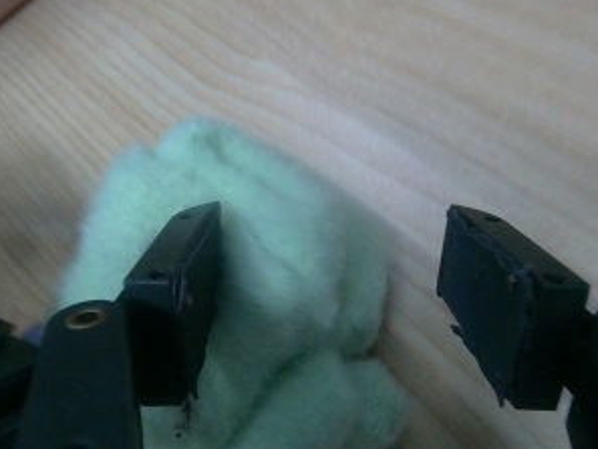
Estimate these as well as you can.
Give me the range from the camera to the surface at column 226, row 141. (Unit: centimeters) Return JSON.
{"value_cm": 9.9}
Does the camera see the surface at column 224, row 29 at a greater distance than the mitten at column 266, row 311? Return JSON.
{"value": true}
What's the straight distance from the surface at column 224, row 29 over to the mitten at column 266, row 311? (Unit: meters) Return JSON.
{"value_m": 0.143}
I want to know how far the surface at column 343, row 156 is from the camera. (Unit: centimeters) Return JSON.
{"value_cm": 14.7}
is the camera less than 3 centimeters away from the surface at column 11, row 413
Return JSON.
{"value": false}
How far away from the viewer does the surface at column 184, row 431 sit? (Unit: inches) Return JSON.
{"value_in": 2.9}
